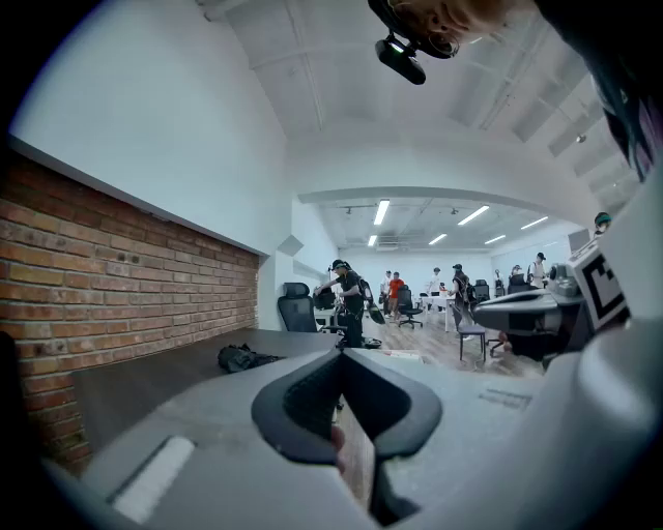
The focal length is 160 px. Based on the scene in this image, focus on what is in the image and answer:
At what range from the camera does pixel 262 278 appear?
1.42 metres

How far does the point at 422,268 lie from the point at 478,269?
2147 mm

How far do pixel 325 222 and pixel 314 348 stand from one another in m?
3.86

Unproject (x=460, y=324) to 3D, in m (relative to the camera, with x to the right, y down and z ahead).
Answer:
(1.699, 0.754, 1.730)

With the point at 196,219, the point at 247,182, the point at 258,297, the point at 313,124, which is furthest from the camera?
the point at 313,124

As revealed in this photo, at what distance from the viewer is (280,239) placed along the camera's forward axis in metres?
1.45

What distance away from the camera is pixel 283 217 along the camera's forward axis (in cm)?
148.2

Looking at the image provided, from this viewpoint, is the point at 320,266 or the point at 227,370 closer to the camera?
the point at 227,370

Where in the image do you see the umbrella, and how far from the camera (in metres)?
[247, 359], 0.517 metres

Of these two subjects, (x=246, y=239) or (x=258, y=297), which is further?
(x=258, y=297)

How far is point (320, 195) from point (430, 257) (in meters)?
4.22

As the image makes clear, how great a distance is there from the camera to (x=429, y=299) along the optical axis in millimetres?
3840

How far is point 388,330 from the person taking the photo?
3.42 meters

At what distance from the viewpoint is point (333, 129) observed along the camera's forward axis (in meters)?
1.71

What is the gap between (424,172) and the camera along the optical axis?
1.49 m

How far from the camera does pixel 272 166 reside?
4.627 ft

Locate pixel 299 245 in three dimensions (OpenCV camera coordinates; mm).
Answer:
(-410, -270, 1748)

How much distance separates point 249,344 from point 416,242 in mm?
5232

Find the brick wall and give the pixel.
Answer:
(124, 299)
